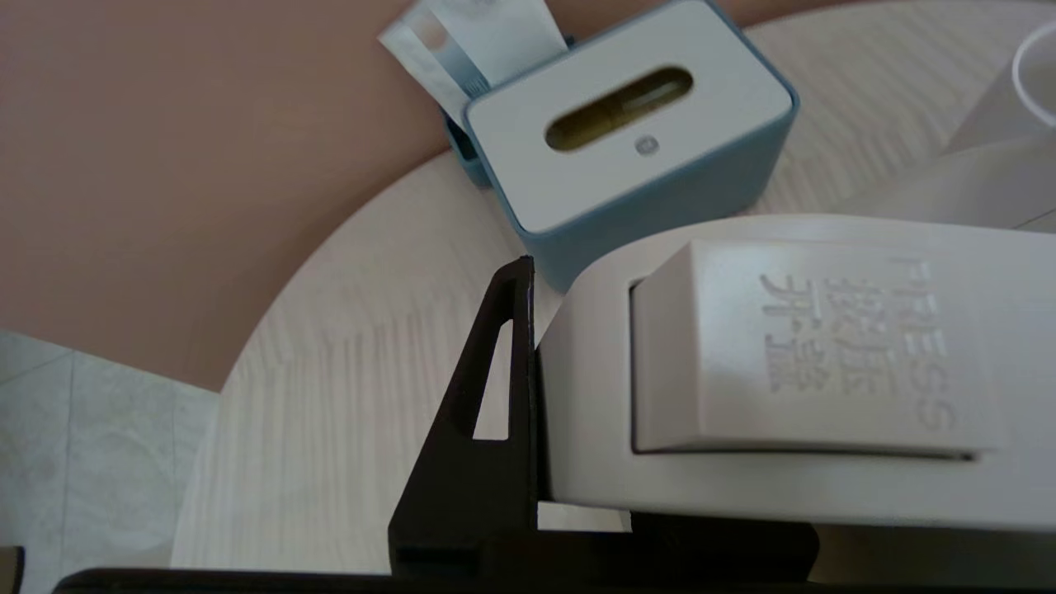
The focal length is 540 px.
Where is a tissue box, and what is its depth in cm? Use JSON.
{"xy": [629, 139], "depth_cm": 31.0}
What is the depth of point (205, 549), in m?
0.36
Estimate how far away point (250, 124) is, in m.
0.38
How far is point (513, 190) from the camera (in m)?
0.31
